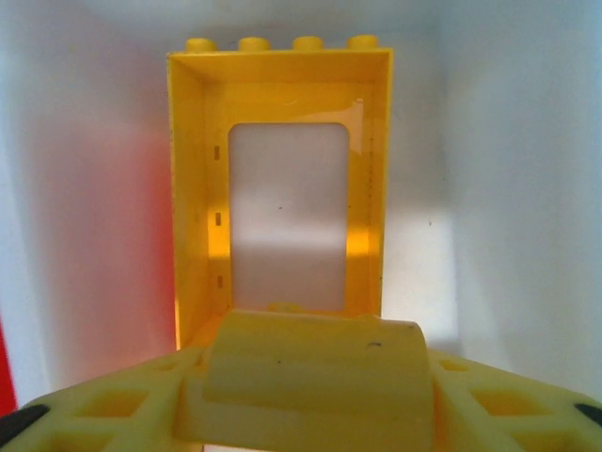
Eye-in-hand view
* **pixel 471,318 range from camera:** 14.0 centimeters.
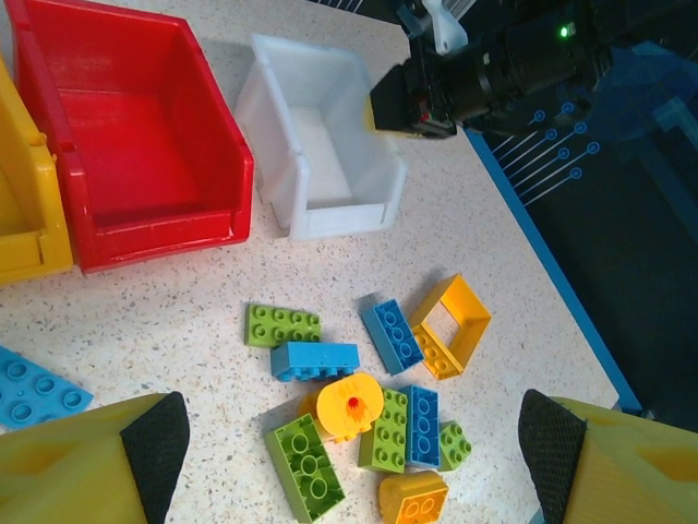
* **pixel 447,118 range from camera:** 35.1 centimeters.
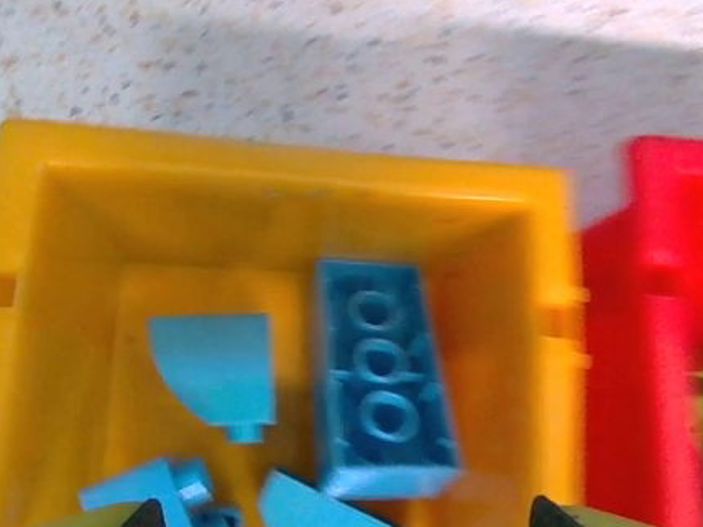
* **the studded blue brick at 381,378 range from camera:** 16.6 centimeters.
